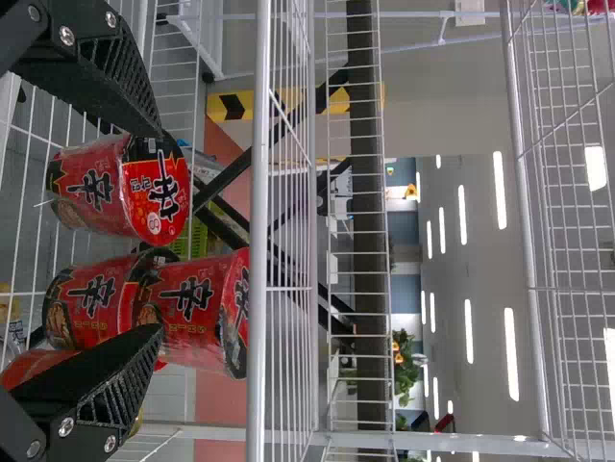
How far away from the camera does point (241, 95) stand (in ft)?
5.49

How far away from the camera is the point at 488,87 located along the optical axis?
4.931 feet

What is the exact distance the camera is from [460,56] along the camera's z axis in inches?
60.54

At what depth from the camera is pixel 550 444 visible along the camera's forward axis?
1.410ft

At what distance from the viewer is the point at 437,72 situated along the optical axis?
5.059ft

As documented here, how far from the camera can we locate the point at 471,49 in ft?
5.04

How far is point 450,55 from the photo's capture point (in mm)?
1544

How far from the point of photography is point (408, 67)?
1.56 meters
